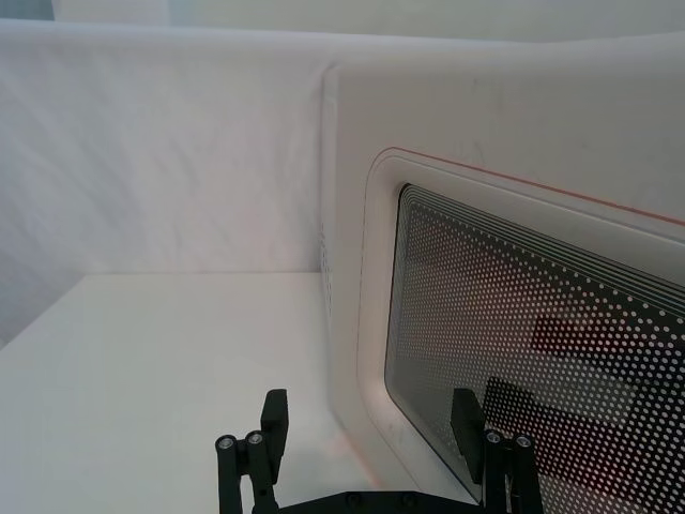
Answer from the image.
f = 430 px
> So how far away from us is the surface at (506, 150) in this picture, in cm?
approx. 13.5cm
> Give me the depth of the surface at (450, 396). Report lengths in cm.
approx. 19.2cm
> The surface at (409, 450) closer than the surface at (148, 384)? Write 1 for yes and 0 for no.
1
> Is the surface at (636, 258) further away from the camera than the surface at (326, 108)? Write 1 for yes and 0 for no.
0
